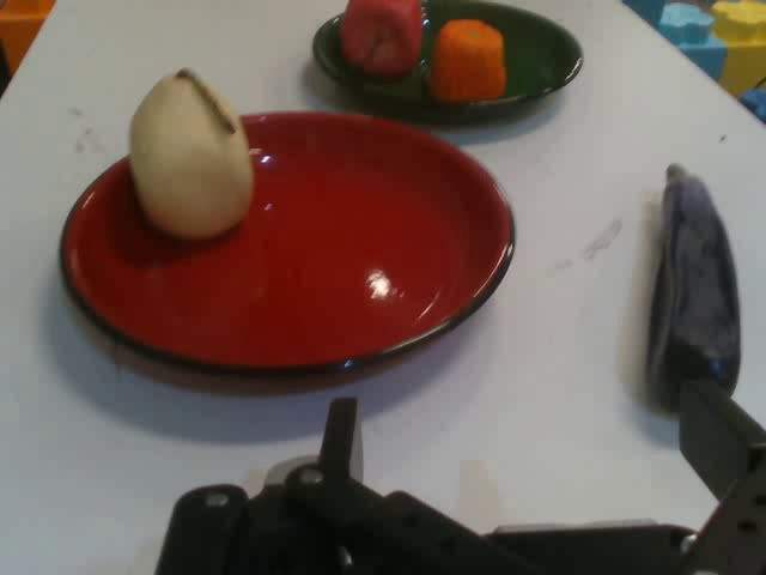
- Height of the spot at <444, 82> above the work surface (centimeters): 1.9
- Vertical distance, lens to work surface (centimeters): 26.2
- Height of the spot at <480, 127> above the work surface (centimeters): 0.0
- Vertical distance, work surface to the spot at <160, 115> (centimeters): 7.7
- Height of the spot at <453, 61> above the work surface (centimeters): 3.7
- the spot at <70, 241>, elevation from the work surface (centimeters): 4.0
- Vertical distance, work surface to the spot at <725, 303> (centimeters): 3.3
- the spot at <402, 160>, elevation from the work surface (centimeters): 2.0
